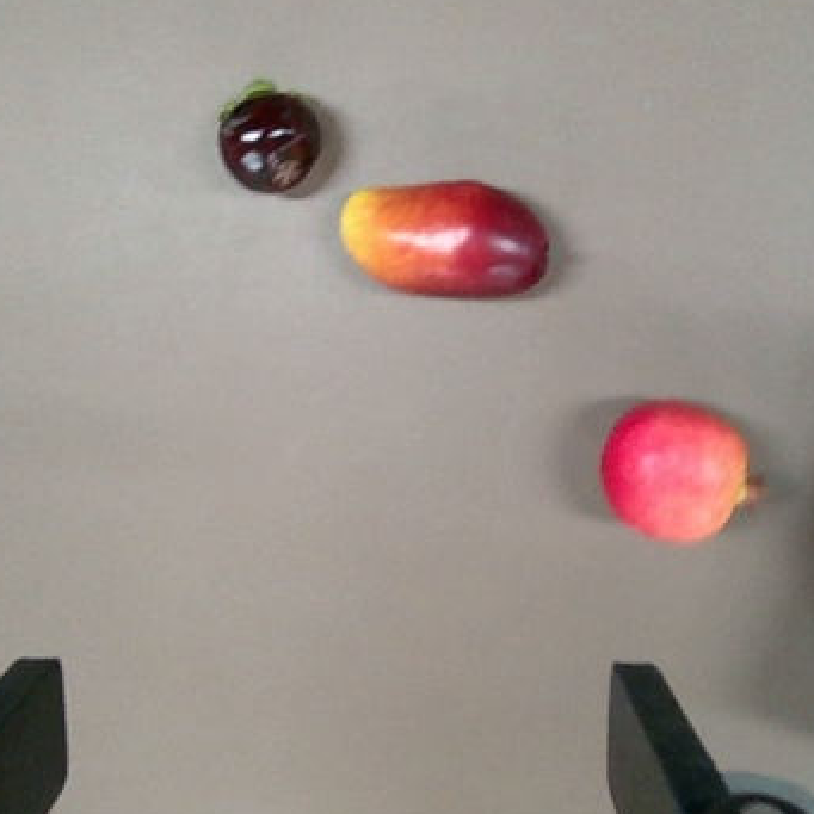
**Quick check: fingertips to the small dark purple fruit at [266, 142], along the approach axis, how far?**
Roughly 38.5 centimeters.

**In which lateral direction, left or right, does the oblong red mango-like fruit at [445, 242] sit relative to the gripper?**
Right.

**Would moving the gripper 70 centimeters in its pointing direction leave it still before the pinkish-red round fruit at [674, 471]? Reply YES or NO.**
NO.

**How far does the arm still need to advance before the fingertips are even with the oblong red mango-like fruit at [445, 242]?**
Roughly 35.5 centimeters.

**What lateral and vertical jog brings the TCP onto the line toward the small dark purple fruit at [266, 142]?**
Left: 6.4 centimeters and up: 15.6 centimeters.

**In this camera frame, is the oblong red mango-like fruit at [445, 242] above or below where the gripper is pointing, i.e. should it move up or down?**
Up.

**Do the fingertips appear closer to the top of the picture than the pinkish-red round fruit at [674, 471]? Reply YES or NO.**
NO.

